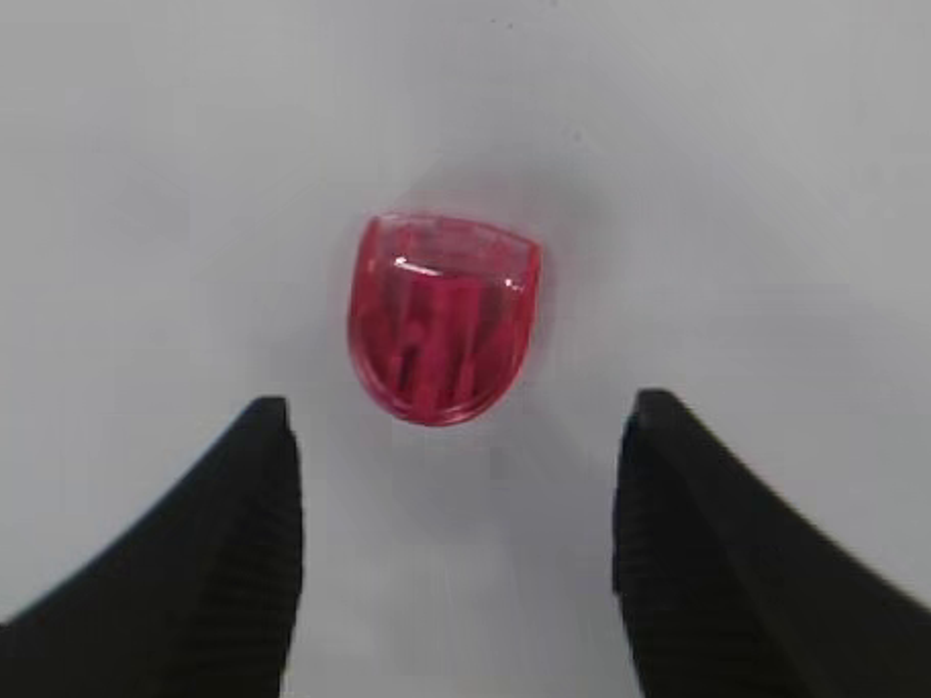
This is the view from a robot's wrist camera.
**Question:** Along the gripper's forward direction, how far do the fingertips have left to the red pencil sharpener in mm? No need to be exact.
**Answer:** The remaining forward travel before the fingers are even with the red pencil sharpener is 72 millimetres.

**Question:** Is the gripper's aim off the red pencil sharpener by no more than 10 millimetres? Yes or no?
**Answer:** no

